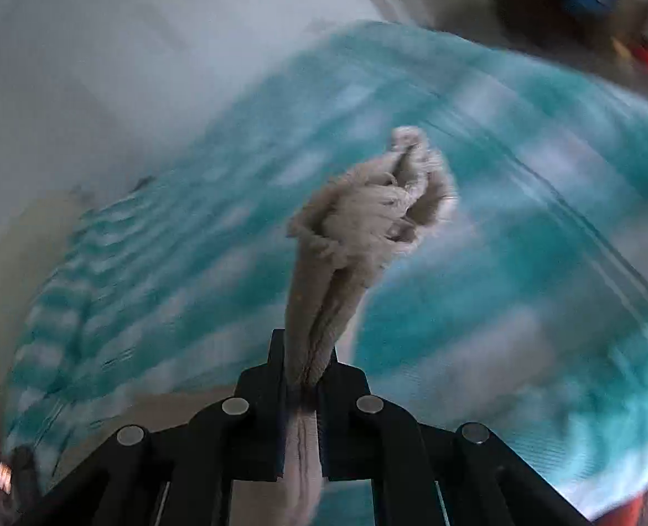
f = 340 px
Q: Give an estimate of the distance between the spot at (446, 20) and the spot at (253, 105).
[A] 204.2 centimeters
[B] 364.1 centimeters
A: A
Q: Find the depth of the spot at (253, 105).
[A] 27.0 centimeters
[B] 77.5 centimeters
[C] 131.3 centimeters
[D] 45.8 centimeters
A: C
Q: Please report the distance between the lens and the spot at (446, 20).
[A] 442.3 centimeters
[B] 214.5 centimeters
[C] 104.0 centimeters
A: B
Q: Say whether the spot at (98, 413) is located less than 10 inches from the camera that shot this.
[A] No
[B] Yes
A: A
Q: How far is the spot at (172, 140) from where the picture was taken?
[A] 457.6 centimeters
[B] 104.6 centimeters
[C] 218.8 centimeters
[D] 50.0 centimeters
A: C
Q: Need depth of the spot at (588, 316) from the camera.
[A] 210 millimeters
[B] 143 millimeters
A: A
